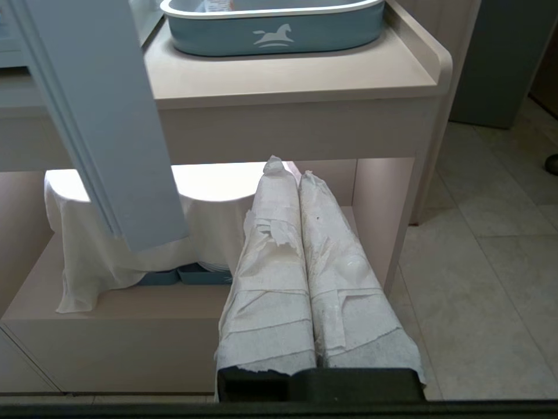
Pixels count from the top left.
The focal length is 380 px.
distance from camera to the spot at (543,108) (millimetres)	2086
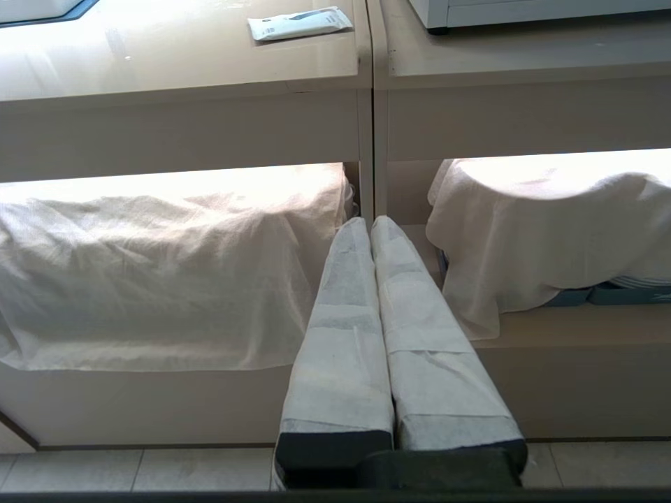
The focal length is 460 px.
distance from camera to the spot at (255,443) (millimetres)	1062
